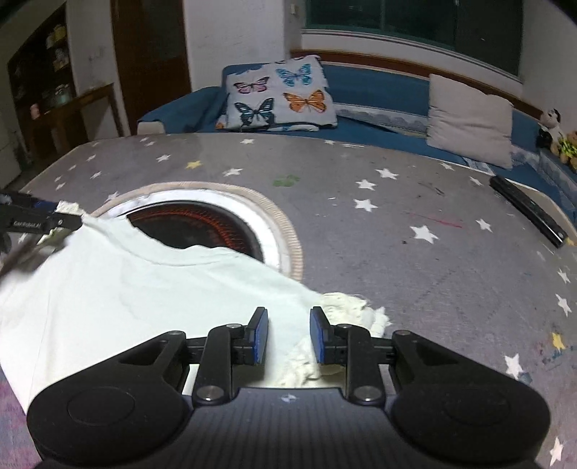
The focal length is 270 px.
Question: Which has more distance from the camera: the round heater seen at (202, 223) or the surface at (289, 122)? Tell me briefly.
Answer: My answer is the surface at (289, 122).

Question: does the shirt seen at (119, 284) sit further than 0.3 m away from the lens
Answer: No

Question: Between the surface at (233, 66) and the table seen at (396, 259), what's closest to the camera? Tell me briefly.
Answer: The table seen at (396, 259) is nearer.

